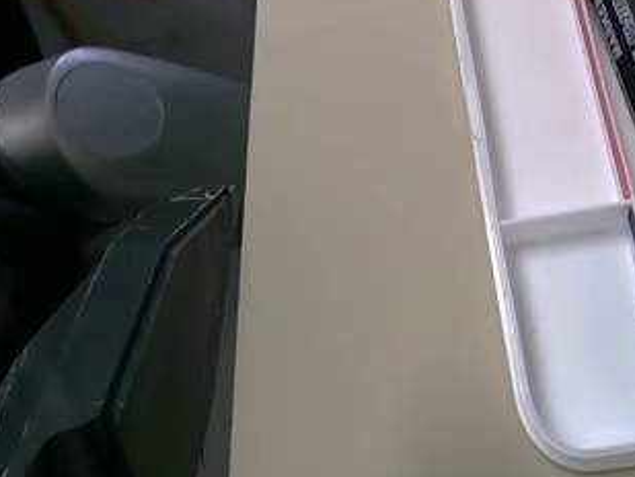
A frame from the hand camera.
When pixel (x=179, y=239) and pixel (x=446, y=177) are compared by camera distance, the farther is pixel (x=446, y=177).
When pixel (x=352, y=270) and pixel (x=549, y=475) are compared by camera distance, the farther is pixel (x=352, y=270).
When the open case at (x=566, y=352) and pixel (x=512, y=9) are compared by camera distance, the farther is pixel (x=512, y=9).
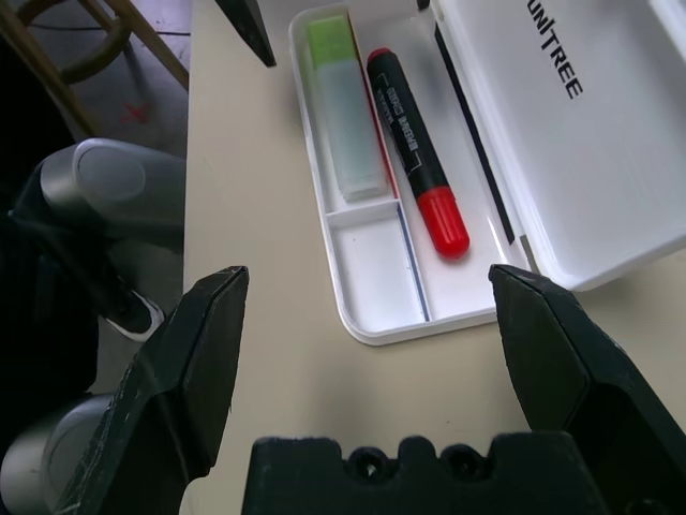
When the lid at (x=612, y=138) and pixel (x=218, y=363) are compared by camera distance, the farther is the lid at (x=612, y=138).
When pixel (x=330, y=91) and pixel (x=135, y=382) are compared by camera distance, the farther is pixel (x=330, y=91).
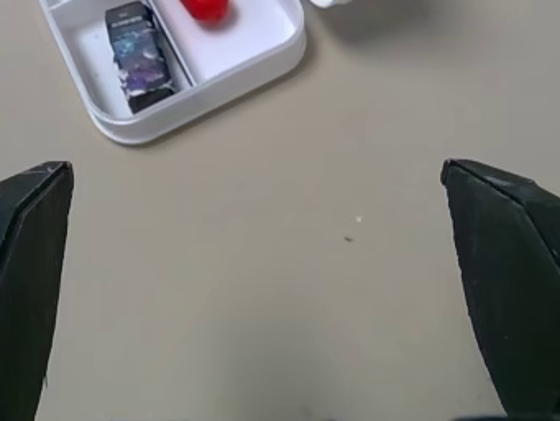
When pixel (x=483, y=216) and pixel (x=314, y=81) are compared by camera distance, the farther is pixel (x=314, y=81).
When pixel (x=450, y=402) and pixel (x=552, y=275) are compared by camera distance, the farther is pixel (x=450, y=402).
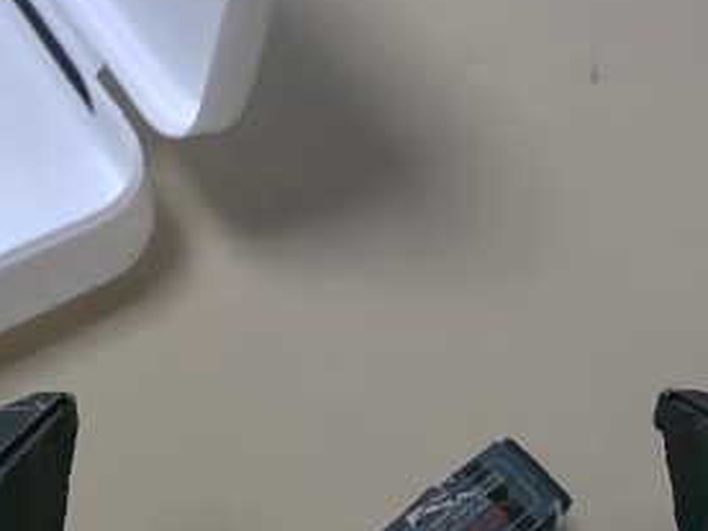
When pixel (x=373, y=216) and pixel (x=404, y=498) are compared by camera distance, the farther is pixel (x=373, y=216).
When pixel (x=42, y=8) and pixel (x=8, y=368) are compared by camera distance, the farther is pixel (x=42, y=8).
